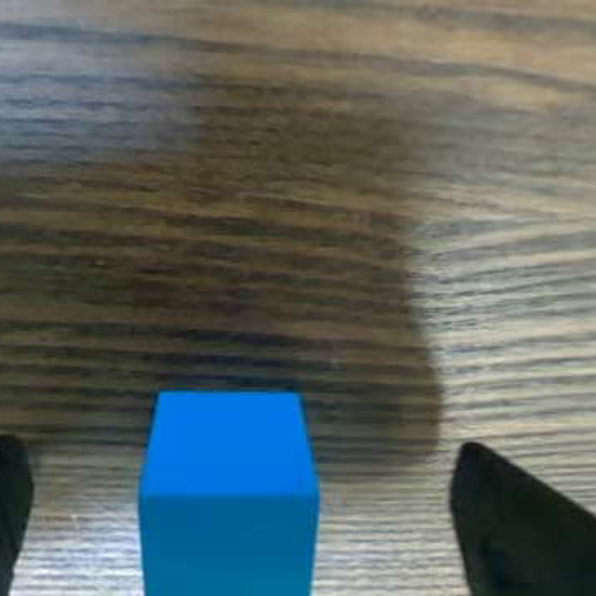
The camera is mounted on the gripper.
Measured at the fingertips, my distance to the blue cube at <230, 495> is 2.6 cm.
